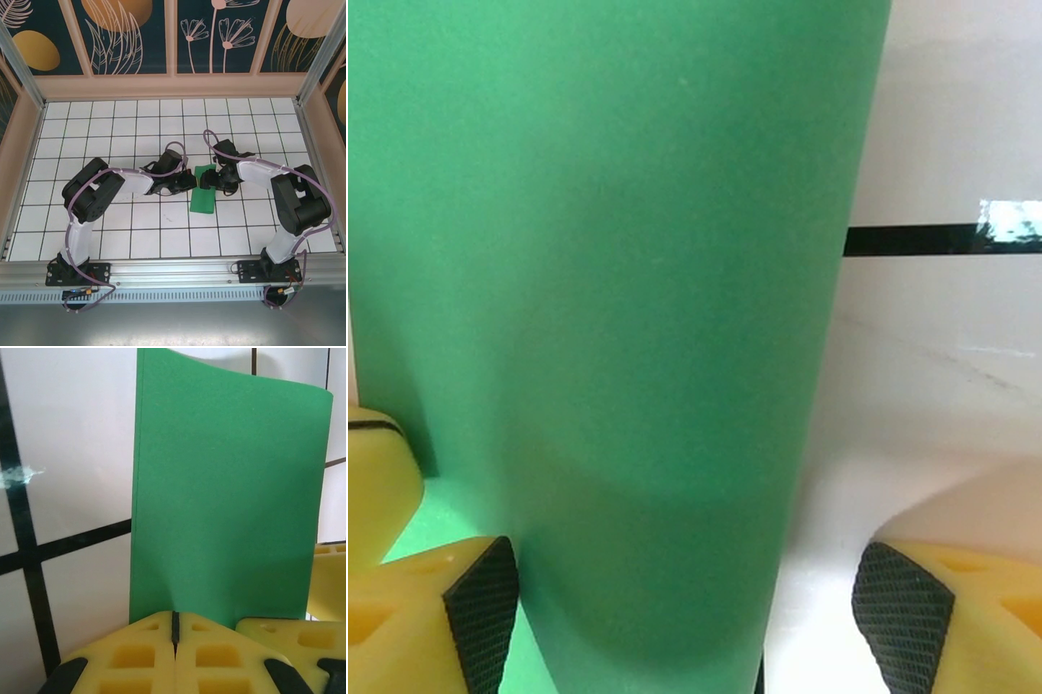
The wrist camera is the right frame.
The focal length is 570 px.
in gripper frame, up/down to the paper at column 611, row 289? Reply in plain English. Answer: Approximately 46 millimetres up.
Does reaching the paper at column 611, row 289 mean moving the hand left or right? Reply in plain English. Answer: My answer: left.
